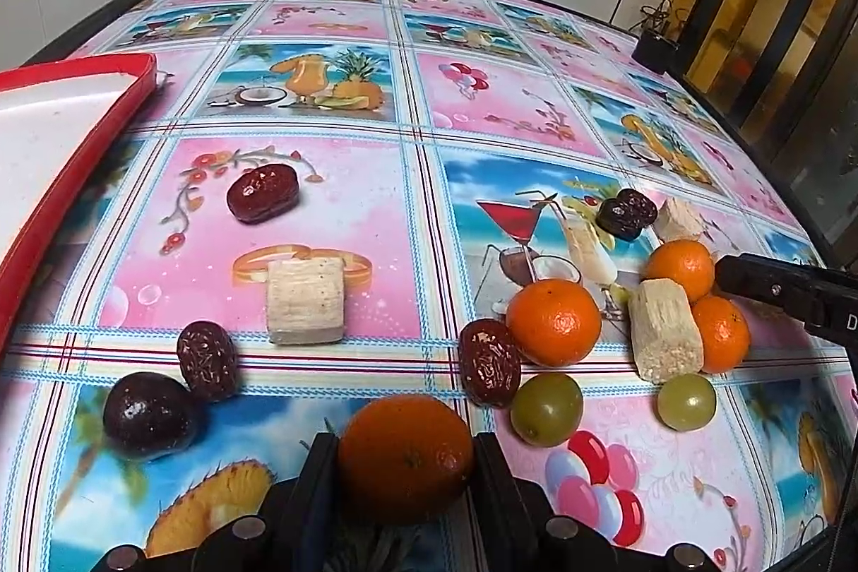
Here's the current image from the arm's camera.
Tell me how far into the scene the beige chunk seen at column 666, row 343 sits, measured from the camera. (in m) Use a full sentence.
Along the camera's viewing axis, the beige chunk seen at column 666, row 343 is 0.151 metres out.
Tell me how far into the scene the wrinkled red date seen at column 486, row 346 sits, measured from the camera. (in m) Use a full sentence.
Along the camera's viewing axis, the wrinkled red date seen at column 486, row 346 is 0.141 metres out.
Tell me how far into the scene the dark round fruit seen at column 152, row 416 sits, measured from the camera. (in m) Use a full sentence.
Along the camera's viewing axis, the dark round fruit seen at column 152, row 416 is 0.105 metres out.
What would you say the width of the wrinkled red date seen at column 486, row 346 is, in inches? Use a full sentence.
The width of the wrinkled red date seen at column 486, row 346 is 0.8 inches.
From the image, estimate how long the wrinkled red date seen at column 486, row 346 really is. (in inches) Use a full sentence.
The true length of the wrinkled red date seen at column 486, row 346, not its pixel size, is 1.2 inches.
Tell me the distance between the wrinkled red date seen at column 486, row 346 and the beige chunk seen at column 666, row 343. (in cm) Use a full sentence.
The 3D distance between the wrinkled red date seen at column 486, row 346 and the beige chunk seen at column 666, row 343 comes to 7.8 centimetres.
